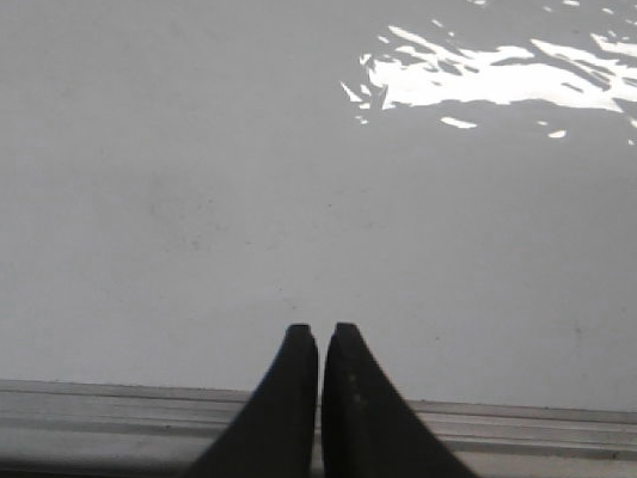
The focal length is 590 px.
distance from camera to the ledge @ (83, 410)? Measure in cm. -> 15.4 cm
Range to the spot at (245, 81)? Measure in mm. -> 166 mm
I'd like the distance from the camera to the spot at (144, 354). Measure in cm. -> 15.6 cm
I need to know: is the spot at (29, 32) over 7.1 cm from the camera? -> Yes
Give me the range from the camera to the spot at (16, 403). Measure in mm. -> 155 mm
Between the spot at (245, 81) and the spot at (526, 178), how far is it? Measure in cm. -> 8.3 cm
